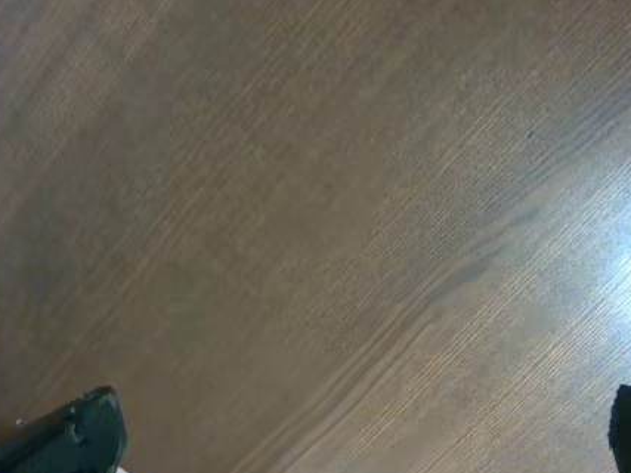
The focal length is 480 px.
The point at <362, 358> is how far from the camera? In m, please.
0.335 m
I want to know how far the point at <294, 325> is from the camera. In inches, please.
13.4 in
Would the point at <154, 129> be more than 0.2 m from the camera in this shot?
Yes
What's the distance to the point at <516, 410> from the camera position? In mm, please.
324 mm
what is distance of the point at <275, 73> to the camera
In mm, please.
325 mm
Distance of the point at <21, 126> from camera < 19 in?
Yes
